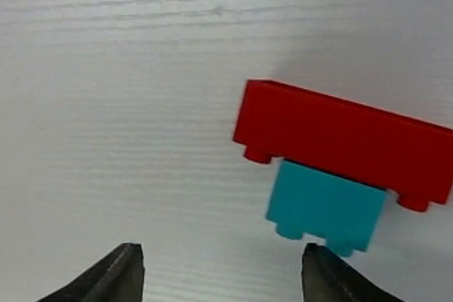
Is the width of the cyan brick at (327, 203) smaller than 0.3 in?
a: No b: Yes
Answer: a
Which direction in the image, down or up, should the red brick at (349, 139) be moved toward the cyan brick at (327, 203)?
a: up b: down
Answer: b
